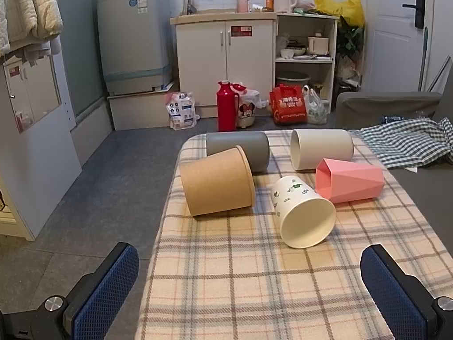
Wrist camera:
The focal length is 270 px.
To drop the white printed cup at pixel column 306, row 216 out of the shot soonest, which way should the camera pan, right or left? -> left
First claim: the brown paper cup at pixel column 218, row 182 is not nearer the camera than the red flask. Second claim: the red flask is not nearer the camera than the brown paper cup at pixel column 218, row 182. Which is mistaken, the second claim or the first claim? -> the first claim
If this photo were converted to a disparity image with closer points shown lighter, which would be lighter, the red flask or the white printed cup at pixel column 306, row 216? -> the white printed cup
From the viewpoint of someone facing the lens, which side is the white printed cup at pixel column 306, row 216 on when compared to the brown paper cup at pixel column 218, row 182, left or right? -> left
